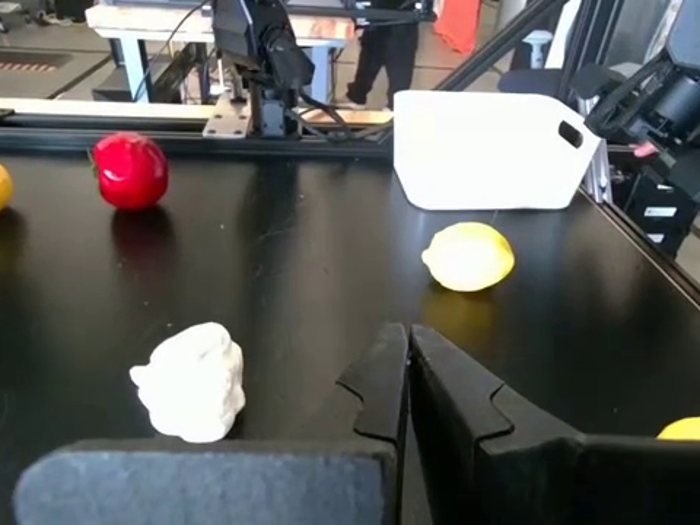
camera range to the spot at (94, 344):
11.8 in
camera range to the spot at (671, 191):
24.3 in
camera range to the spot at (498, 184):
18.2 in
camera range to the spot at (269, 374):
11.3 in
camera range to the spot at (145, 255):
15.0 in
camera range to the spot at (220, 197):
18.3 in
